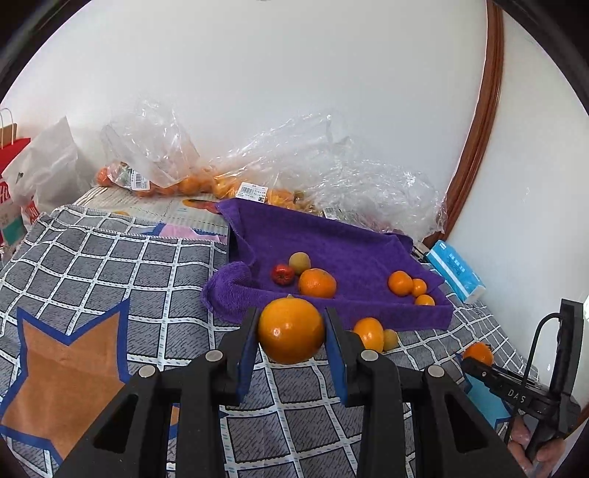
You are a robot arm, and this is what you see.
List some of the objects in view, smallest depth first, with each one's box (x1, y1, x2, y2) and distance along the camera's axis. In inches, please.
- clear plastic bag: [96, 100, 200, 195], 9.3 in
- red apple: [271, 264, 296, 286], 9.5 in
- newspaper: [75, 187, 228, 236], 12.9 in
- blue tissue pack: [426, 240, 486, 304], 14.1 in
- purple towel: [202, 199, 453, 331], 14.1 in
- clear plastic bag: [210, 114, 445, 240], 16.8 in

